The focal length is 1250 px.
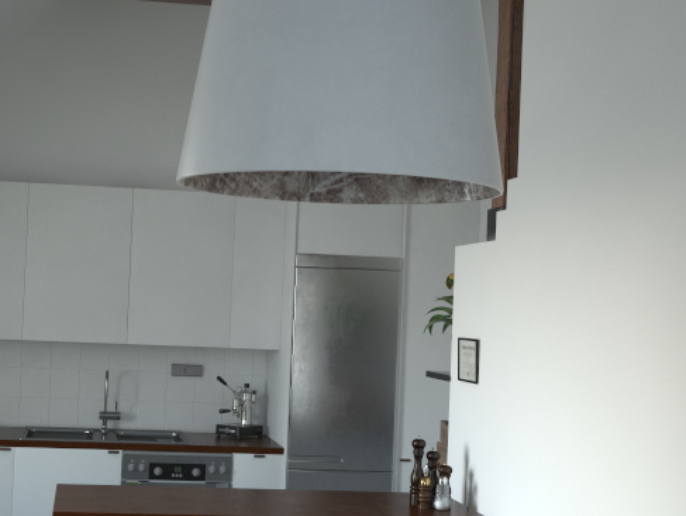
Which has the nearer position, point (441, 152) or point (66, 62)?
point (441, 152)

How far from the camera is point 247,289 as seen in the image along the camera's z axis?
729 cm

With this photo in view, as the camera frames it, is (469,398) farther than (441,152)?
Yes

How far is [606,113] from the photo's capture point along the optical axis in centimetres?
402

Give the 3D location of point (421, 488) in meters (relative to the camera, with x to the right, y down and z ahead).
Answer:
(0.31, 0.93, 5.05)

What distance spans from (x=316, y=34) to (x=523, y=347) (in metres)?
2.45

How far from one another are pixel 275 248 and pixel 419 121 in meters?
4.96

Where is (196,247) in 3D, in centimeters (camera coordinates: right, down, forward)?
(-85, -6, 724)

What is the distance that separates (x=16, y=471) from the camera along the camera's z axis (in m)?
6.71

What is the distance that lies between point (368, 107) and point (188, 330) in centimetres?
497

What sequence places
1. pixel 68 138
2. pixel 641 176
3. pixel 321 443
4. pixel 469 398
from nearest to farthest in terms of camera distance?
pixel 641 176 → pixel 469 398 → pixel 321 443 → pixel 68 138

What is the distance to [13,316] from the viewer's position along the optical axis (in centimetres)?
701

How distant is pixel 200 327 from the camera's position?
7230mm

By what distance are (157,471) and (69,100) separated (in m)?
2.36

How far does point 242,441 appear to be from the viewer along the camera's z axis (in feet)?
23.7

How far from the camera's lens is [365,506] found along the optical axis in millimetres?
5014

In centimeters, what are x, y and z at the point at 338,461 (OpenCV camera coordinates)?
(-3, 115, 706)

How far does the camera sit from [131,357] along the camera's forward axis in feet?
24.9

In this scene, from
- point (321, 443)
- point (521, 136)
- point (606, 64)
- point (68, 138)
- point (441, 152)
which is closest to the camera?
point (441, 152)

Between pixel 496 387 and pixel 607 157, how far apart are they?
124 cm

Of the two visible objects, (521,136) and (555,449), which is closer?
(555,449)

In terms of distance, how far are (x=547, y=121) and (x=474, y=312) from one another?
102 centimetres

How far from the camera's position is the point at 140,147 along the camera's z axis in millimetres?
7653
